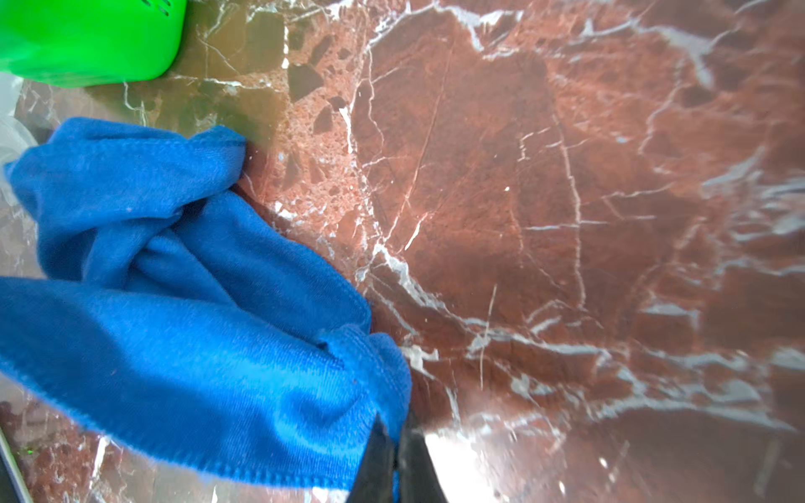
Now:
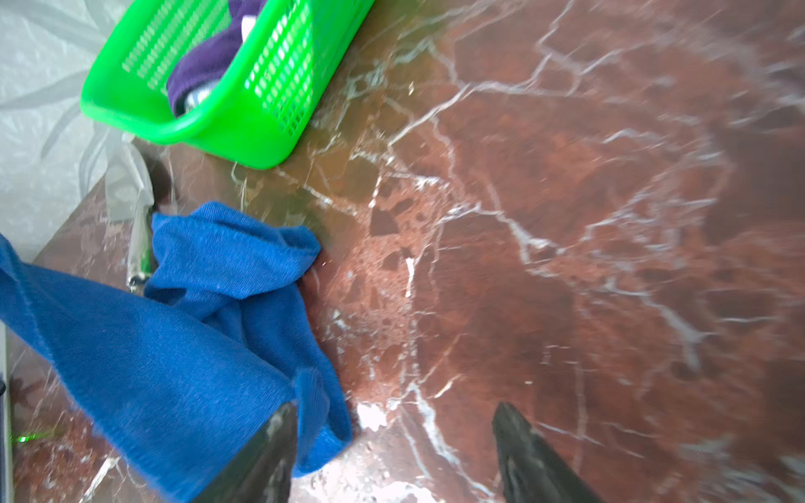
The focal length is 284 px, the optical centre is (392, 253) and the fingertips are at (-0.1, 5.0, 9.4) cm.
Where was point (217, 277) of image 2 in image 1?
[123, 200]
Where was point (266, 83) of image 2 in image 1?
out of view
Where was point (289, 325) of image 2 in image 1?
[243, 232]
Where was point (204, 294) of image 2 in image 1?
[119, 228]
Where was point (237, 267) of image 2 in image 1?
[147, 184]
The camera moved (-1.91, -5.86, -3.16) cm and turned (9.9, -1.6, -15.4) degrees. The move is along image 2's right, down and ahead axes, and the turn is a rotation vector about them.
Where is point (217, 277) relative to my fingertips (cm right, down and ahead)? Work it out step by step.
In image 1: (123, 200)
Lens distortion: small
Without the rotation = (123, 200) rotated by (-9.9, 1.6, 15.4) degrees = (163, 186)
Parallax in y = 186 - 277 = -91 px
Pixels from centre = 186 - 253 = -67 px
Depth = (focal length * move down - pixels from centre * move ahead) / parallax = (284 * (-5.86) - (-67) * (-3.16)) / (-91) = (-1664.24 - 211.72) / (-91) = -1875.96 / (-91) = 20.6 cm
Right of the camera = (x - centre x) * depth / focal length = (217 - 392) * 20.6 / 284 = -12.7 cm
Down from the camera = (y - centre y) * depth / focal length = (277 - 253) * 20.6 / 284 = 1.7 cm
Offset = (right, down, depth) - fingertips = (-12.7, 1.7, 20.6) - (-0.1, 5.0, 9.4) = (-12.6, -3.3, 11.2) cm
Would the fingertips close on that exact spot? no
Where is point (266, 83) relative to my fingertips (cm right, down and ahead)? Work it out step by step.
In image 1: out of view, so can't triangulate
Depth: about 22.9 cm
Right of the camera: about -10.2 cm
Down from the camera: about -12.8 cm
Offset = (right, down, depth) - fingertips = (-10.2, -12.8, 22.9) - (-0.1, 5.0, 9.4) = (-10.1, -17.8, 13.5) cm
Would the fingertips close on that exact spot? no
